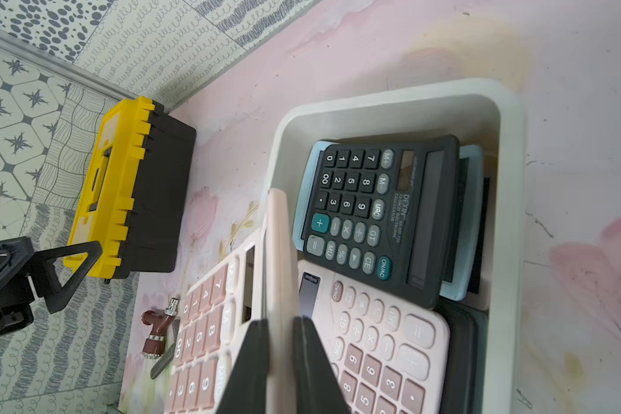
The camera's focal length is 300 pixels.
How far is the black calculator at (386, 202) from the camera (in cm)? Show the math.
Real size ≈ 11.7 cm
Endpoints: (368, 284), (401, 143)
Size in pixels = √((401 − 368)² + (284 − 143)²) = 145 px
Depth = focal length × real size ÷ size in pixels = 300 × 11.7 ÷ 145 = 24.2 cm
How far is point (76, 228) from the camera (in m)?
0.627
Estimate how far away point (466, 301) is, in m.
0.256
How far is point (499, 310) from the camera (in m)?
0.162
